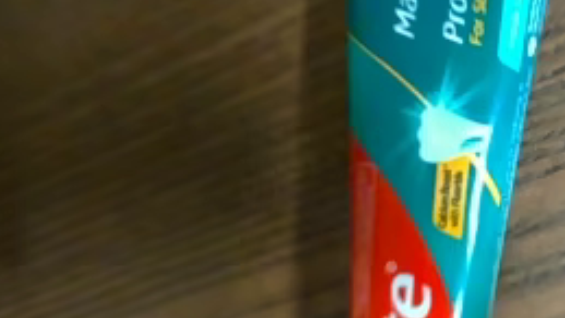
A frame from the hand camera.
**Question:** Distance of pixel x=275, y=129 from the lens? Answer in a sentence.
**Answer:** I'd say 12.3 centimetres.

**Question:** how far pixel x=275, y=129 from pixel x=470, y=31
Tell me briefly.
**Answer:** approx 3.8 centimetres

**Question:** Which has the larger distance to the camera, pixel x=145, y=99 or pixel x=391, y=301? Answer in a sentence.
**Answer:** Pixel x=145, y=99, it's more distant.

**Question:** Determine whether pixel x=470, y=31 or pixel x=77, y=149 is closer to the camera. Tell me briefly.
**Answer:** Pixel x=470, y=31, I think.

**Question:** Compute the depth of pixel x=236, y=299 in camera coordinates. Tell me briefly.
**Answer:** Approximately 13.2 centimetres.

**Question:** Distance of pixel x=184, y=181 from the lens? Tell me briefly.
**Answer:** Estimated at 12.8 centimetres.

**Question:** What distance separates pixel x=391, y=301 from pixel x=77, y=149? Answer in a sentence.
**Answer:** I'd say 6.2 centimetres.

